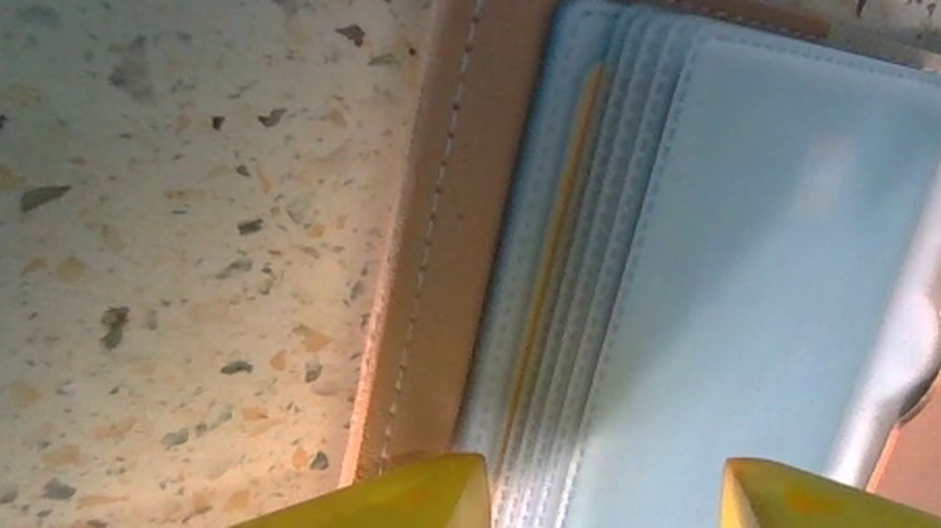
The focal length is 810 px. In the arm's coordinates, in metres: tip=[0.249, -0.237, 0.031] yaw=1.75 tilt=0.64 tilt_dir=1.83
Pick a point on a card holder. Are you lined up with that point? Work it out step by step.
Card holder: pixel (759, 309)
Spot straight below the gripper: (569, 465)
Gap right in the image ≈ 0.030 m
Gap up in the image ≈ 0.012 m
Image right, in the arm's axes = (cos(yaw), sin(yaw)) = (cos(1.75), sin(1.75)) = (-0.178, 0.984)
Image up, in the arm's axes = (-sin(yaw), cos(yaw)) = (-0.984, -0.178)
Move = gap right · image right + gap up · image up = 0.030 · (-0.178, 0.984) + 0.012 · (-0.984, -0.178) = (-0.017, 0.027) m
Goal = tip + move = (0.249, -0.237) + (-0.017, 0.027) = (0.232, -0.210) m
Distance to move = √((-0.017)² + 0.027²) = 0.032 m
Lined up (within 0.02 m)? 0.032 ≥ 0.02, so no
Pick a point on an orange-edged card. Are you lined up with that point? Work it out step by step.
Orange-edged card: pixel (558, 249)
Spot straight below the gripper: (569, 465)
Gap right in the image ≈ 0.001 m
Gap up in the image ≈ 0.028 m
Image right, in the arm's axes = (cos(yaw), sin(yaw)) = (cos(1.75), sin(1.75)) = (-0.178, 0.984)
Image up, in the arm's axes = (-sin(yaw), cos(yaw)) = (-0.984, -0.178)
Move = gap right · image right + gap up · image up = 0.001 · (-0.178, 0.984) + 0.028 · (-0.984, -0.178) = (-0.028, -0.004) m
Goal = tip + move = (0.249, -0.237) + (-0.028, -0.004) = (0.221, -0.241) m
Distance to move = √((-0.028)² + (-0.004)²) = 0.028 m
Lined up (within 0.02 m)? 0.028 ≥ 0.02, so no
